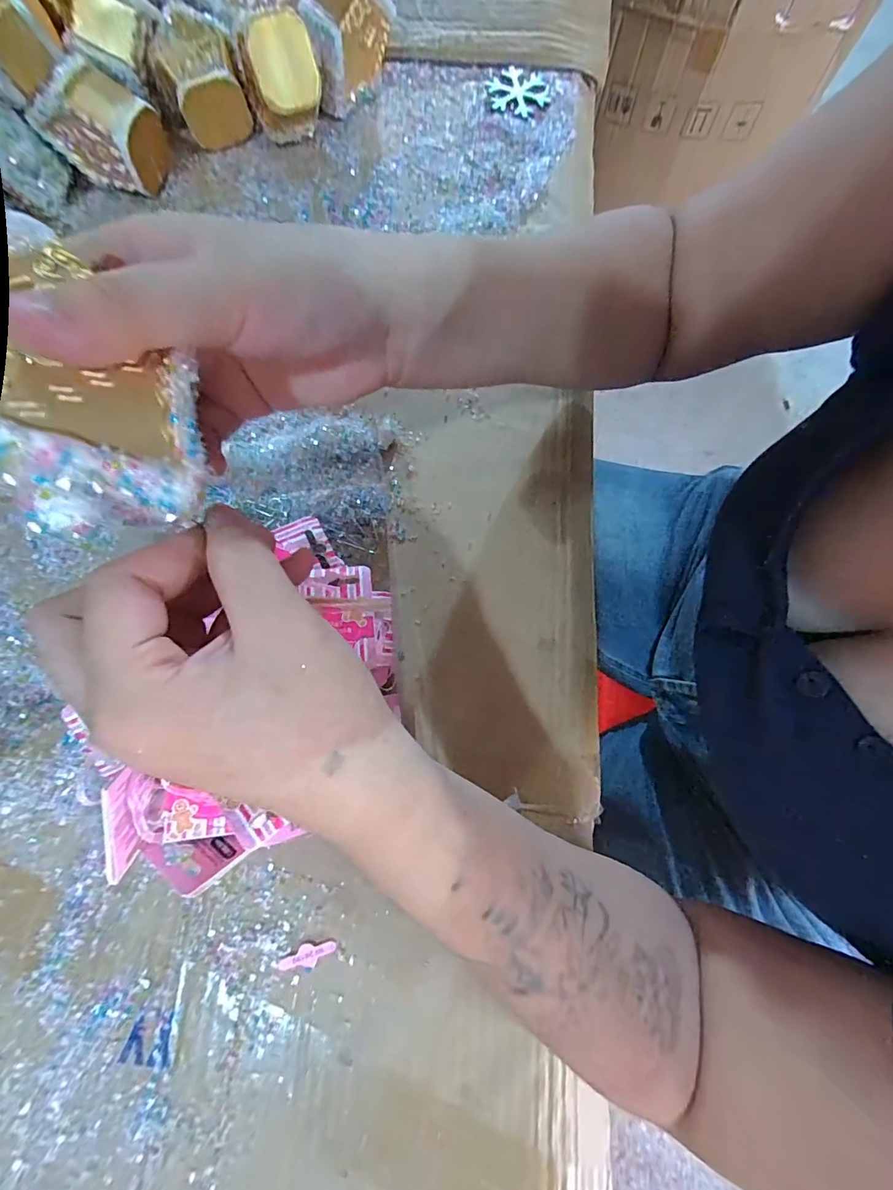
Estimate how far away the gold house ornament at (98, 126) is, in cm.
36.0
